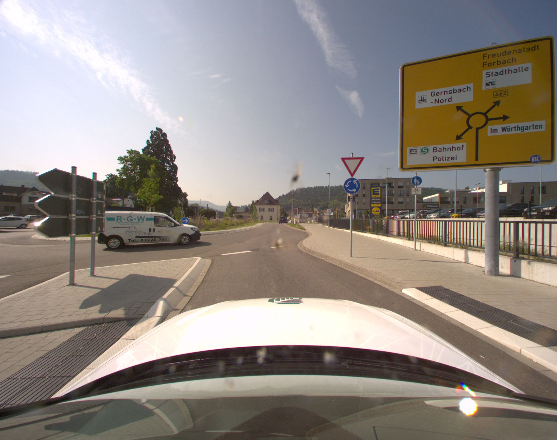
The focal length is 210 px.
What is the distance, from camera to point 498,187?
76954mm

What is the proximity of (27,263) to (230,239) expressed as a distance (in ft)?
28.1

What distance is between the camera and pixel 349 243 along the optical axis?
11220mm

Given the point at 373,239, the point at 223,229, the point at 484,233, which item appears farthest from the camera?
the point at 223,229

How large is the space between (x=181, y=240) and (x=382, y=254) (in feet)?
32.7

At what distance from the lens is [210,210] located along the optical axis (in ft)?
94.0

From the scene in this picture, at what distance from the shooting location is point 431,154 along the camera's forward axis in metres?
5.39

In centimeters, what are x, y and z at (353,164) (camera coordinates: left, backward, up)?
(-259, -761, 195)

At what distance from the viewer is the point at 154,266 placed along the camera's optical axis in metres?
5.85

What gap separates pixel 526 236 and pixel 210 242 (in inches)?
763

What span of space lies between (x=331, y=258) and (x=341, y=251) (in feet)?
4.23

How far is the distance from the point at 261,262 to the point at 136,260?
4680 mm

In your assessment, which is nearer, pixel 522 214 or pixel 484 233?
pixel 522 214

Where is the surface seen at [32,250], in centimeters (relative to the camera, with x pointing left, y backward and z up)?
(1140, -950, -144)

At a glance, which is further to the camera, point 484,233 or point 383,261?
point 484,233

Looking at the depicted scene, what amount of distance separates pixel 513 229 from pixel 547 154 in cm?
1297

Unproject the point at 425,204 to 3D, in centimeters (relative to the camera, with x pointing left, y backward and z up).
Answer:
(-5401, -7856, 521)

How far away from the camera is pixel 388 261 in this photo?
6.52 m

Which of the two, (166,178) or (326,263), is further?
(166,178)

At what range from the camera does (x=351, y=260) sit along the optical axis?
22.7 ft

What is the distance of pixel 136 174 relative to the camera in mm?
48567

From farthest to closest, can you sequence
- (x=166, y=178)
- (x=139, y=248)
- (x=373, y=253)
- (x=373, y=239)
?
1. (x=166, y=178)
2. (x=373, y=239)
3. (x=139, y=248)
4. (x=373, y=253)

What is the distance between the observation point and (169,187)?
55.8 metres
